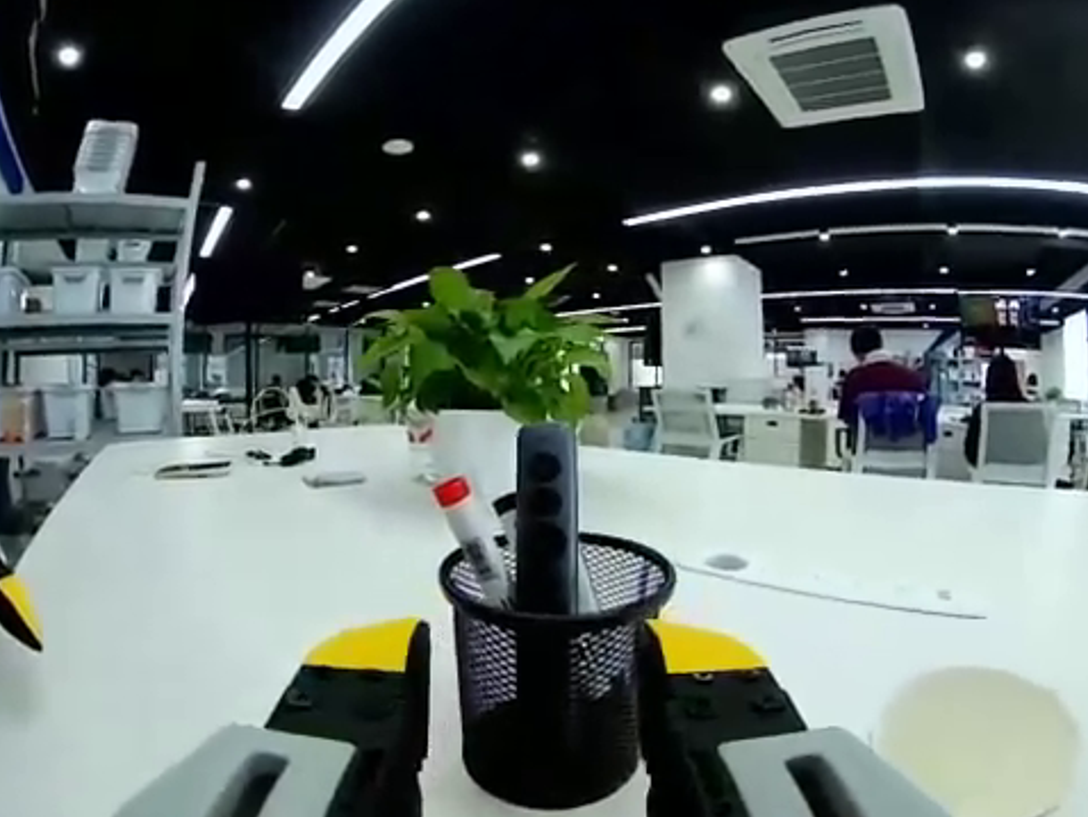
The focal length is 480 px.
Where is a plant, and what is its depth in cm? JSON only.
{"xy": [481, 367], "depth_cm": 62.7}
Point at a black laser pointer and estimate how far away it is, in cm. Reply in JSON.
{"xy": [547, 515], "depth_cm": 18.8}
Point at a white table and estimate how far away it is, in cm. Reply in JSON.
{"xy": [162, 629], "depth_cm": 24.3}
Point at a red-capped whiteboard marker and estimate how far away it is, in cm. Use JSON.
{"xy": [474, 533], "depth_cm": 18.7}
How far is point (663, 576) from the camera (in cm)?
17.0
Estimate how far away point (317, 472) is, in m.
0.869
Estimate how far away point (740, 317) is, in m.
4.659
